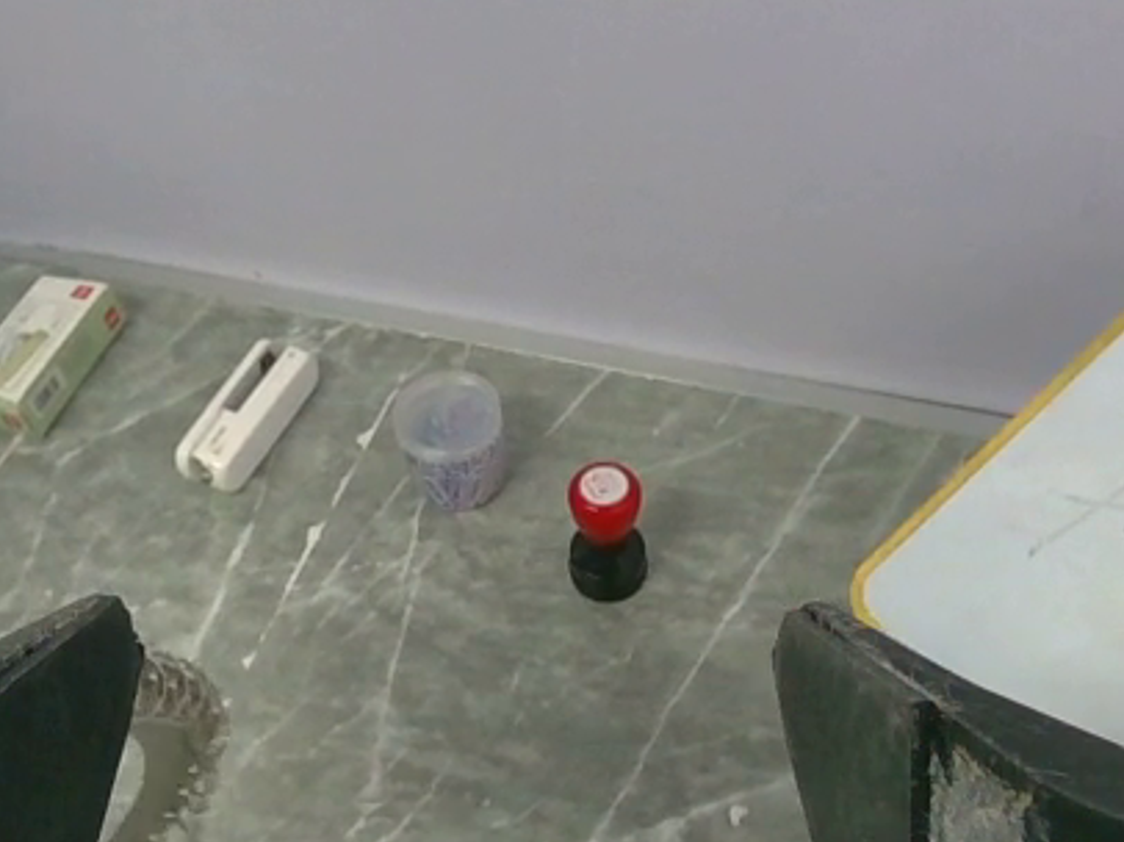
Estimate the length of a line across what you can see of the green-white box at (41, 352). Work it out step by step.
Physical size ≈ 6.5 cm
Edge pixels: (3, 320), (80, 384)
Size in the image = √((80 - 3)² + (384 - 320)²) = 100 px
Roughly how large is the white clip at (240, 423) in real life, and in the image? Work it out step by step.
Physical size ≈ 10.1 cm
Edge pixels: (200, 480), (295, 350)
Size in the image = √((295 - 200)² + (480 - 350)²) = 161 px
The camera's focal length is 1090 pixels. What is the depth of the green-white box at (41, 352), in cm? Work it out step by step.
Depth = focal length × physical size / size in the image = 1090 × 6.5 / 100 = 70.8 cm
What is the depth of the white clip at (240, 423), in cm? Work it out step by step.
Depth = focal length × physical size / size in the image = 1090 × 10.1 / 161 = 68.4 cm
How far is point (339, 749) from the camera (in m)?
0.539
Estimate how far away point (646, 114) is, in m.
0.566
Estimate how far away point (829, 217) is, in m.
0.578
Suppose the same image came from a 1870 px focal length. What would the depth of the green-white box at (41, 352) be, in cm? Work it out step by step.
Depth = focal length × physical size / size in the image = 1870 × 6.5 / 100 = 121.5 cm
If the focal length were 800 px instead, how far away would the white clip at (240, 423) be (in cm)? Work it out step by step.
Depth = focal length × physical size / size in the image = 800 × 10.1 / 161 = 50.2 cm
